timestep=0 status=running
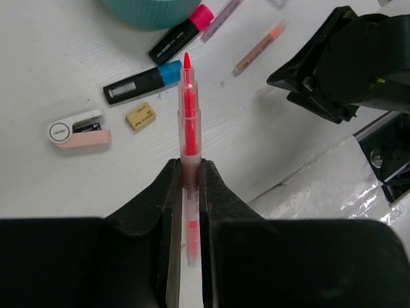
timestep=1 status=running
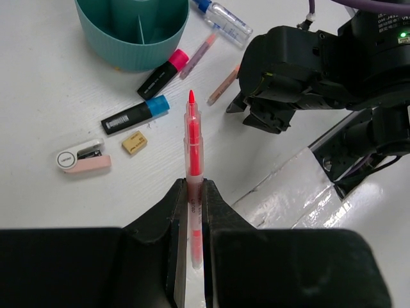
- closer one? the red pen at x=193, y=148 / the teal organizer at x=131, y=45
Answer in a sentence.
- The red pen is nearer the lens.
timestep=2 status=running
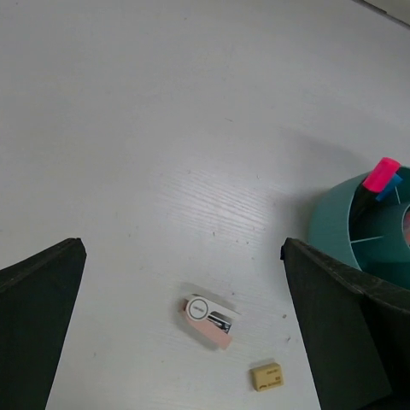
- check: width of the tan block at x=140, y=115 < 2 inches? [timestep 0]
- yes
